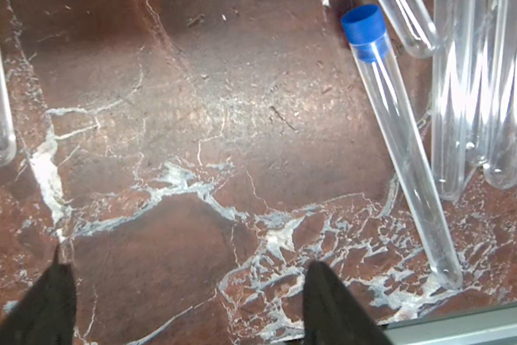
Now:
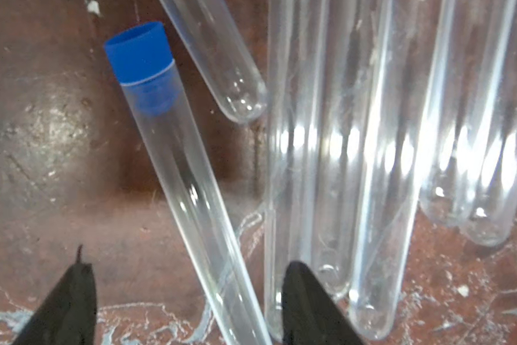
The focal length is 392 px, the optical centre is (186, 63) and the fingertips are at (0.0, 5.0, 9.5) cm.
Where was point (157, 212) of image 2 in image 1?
[361, 128]
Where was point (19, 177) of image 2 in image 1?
[276, 119]
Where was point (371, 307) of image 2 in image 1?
[499, 171]
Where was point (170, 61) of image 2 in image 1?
[384, 28]
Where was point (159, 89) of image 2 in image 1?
[375, 47]
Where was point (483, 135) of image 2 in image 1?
out of view
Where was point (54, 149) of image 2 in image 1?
[299, 97]
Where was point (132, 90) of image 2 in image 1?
[358, 50]
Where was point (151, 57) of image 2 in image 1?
[378, 26]
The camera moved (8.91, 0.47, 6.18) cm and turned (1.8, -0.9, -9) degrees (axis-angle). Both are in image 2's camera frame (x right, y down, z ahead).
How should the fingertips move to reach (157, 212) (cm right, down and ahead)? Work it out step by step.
Match in image 1: (361, 128)
Lens distortion: small
Corrected for the turn = (361, 128) rotated by (-1.8, 0.9, 9) degrees = (356, 169)
Shift in x = 356 − 157 = 199 px
Pixels from centre = 356 − 186 = 170 px
Depth = (focal length × move right − pixels from centre × move ahead) ÷ shift = (392 × 8.91 − 170 × 6.18) ÷ 199 = (3492.72 − 1050.6) ÷ 199 = 2442.12 ÷ 199 = 12.3 cm
Right of the camera ≈ -0.9 cm
Down from the camera ≈ 4.4 cm
Offset = (right, down, depth) − fingertips = (-0.9, 4.4, 12.3) − (0.0, 5.0, 9.5) = (-0.9, -0.6, 2.8) cm
If I closed now, would that point be between the fingertips? no
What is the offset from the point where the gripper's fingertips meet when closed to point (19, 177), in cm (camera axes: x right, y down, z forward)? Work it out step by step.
Match in image 1: (276, 119)
Lens distortion: small
Corrected for the turn = (276, 119) rotated by (-1.8, 0.9, 9) degrees = (272, 146)
Shift in x = 272 − 19 = 253 px
Pixels from centre = 272 − 186 = 86 px
Depth = (focal length × move right − pixels from centre × move ahead) ÷ shift = (392 × 8.91 − 86 × 6.18) ÷ 253 = (3492.72 − 531.48) ÷ 253 = 2961.24 ÷ 253 = 11.7 cm
Right of the camera ≈ -5.0 cm
Down from the camera ≈ 3.2 cm
Offset = (right, down, depth) − fingertips = (-5.0, 3.2, 11.7) − (0.0, 5.0, 9.5) = (-5.0, -1.8, 2.2) cm
If I closed now, would that point be between the fingertips? no
